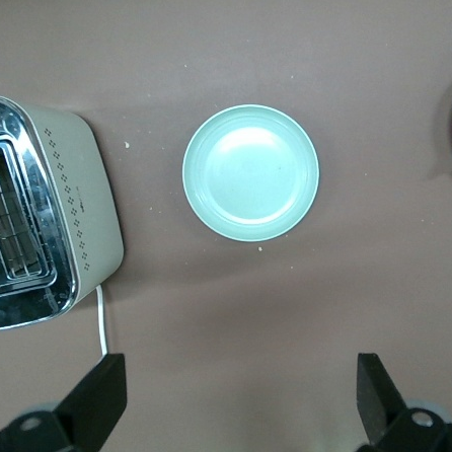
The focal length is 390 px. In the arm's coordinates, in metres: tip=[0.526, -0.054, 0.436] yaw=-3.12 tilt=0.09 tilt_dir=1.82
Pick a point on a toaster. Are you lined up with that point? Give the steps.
Toaster: pixel (26, 160)
Where the gripper would land: (255, 204)
Offset right in the picture ≈ -0.231 m
Offset up in the picture ≈ 0.078 m
Picture right, in the arm's axes = (cos(yaw), sin(yaw)) = (cos(-3.12), sin(-3.12)) = (-1.000, -0.022)
Picture up, in the arm's axes = (-sin(yaw), cos(yaw)) = (0.022, -1.000)
Move = offset right × picture right + offset up × picture up = -0.231 × (-1.000, -0.022) + 0.078 × (0.022, -1.000) = (0.233, -0.073) m
New position = tip + move = (0.526, -0.054) + (0.233, -0.073) = (0.759, -0.127) m
Distance to move = √(0.233² + (-0.073)²) = 0.244 m
Lined up (within 0.02 m)? 0.244 ≥ 0.02, so no
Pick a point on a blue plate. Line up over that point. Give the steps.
Blue plate: pixel (249, 160)
Where the gripper would land: (255, 204)
Offset right in the picture ≈ -0.006 m
Offset up in the picture ≈ 0.065 m
Picture right, in the arm's axes = (cos(yaw), sin(yaw)) = (cos(-3.12), sin(-3.12)) = (-1.000, -0.022)
Picture up, in the arm's axes = (-sin(yaw), cos(yaw)) = (0.022, -1.000)
Move = offset right × picture right + offset up × picture up = -0.006 × (-1.000, -0.022) + 0.065 × (0.022, -1.000) = (0.007, -0.065) m
New position = tip + move = (0.526, -0.054) + (0.007, -0.065) = (0.533, -0.119) m
Distance to move = √(0.007² + (-0.065)²) = 0.065 m
Lined up already (within 0.02 m)? 0.065 ≥ 0.02, so no
